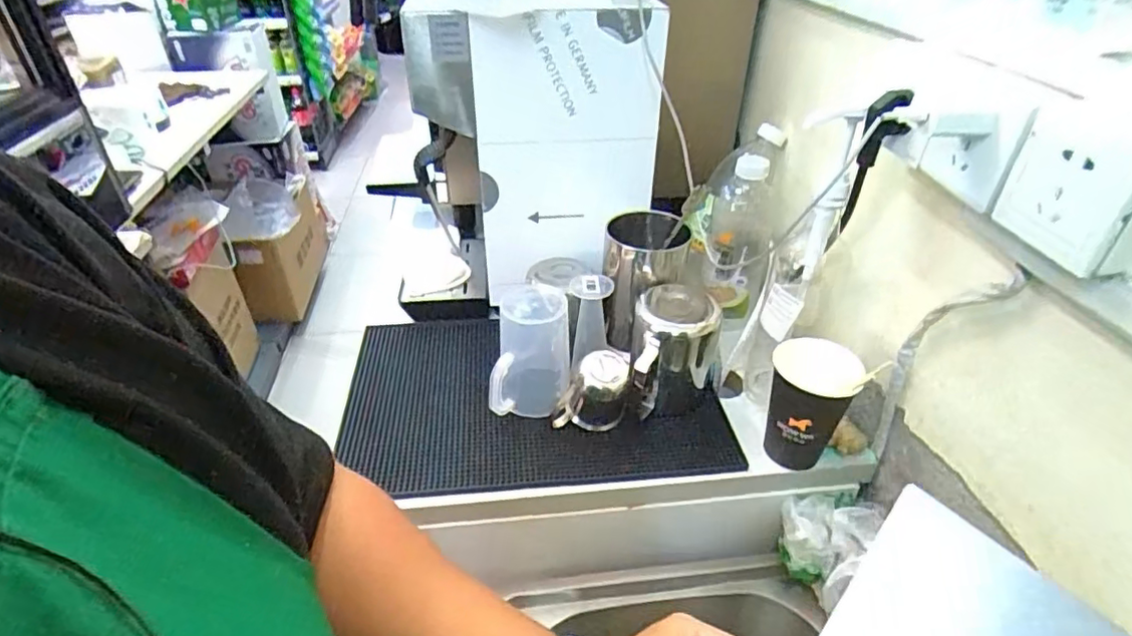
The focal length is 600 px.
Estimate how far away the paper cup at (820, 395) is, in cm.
62.8
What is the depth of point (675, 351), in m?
0.637
